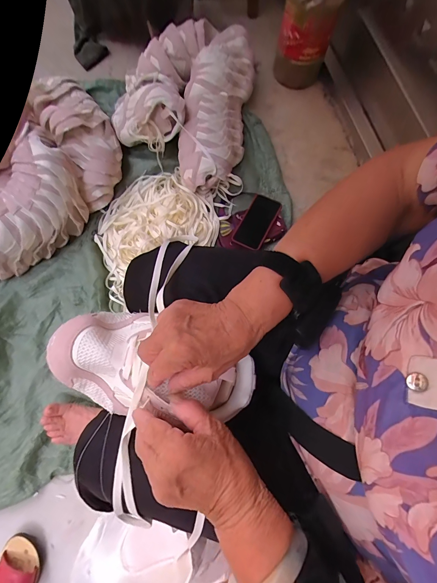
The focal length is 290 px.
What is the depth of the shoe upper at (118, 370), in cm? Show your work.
Edges: (46, 360), (252, 370)
Real span ≈ 22.6 cm
Span in the image = √((252 - 46)² + (370 - 360)²) = 206 px
Distance = focal length · real span / span in the image = 290 · 22.6 / 206 = 31.8 cm
